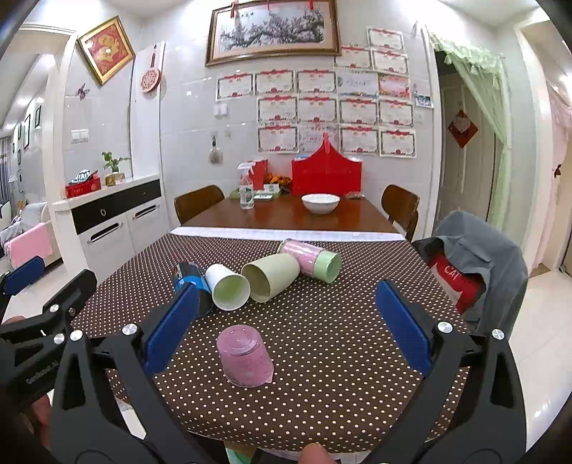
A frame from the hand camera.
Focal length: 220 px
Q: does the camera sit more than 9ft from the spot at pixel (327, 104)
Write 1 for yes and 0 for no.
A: 0
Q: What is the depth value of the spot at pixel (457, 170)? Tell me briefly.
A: Close to 5.9ft.
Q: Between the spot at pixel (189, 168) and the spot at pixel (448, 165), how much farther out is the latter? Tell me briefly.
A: I'd say 1.2ft.
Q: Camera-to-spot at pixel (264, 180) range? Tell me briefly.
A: 4.6ft.
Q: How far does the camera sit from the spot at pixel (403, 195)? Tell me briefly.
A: Close to 3.4ft.
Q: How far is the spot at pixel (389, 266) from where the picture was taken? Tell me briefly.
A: That's 1.7ft.
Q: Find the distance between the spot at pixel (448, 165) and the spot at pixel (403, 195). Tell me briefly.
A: ~5.1ft
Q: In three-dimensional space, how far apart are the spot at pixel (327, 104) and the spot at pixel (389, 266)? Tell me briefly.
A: Close to 3.9ft.
